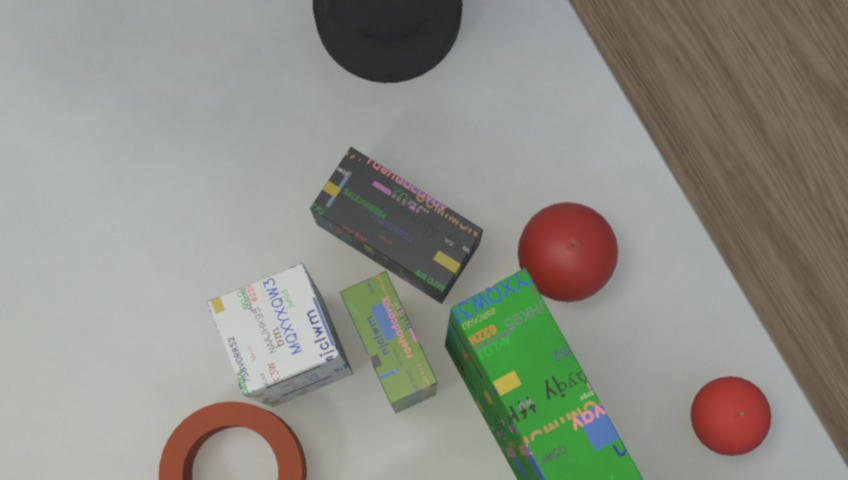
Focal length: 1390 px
(1) Tell me if point <222, 363> is beyond 80 centimeters from the camera.
Solution: Yes
(2) Which is closer: the box at <390, 342>, point <61, 411>?
Solution: box at <390, 342>
(3) What's the camera depth reading for point <716, 179>? (in centimetres) Digits only.
Solution: 192.3
(4) Estimate the camera's range to point <302, 197>. (in centimetres) Digits only.
Solution: 118.7
